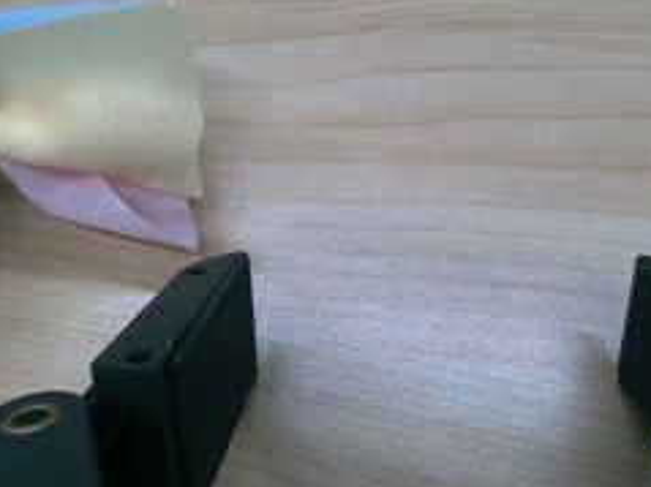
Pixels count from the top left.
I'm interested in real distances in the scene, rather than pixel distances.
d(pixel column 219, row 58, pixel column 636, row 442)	12 centimetres
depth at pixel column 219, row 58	15 centimetres
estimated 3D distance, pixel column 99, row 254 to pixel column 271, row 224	3 centimetres
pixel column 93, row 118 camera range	10 centimetres
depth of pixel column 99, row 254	12 centimetres
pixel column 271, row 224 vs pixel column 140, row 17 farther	pixel column 271, row 224
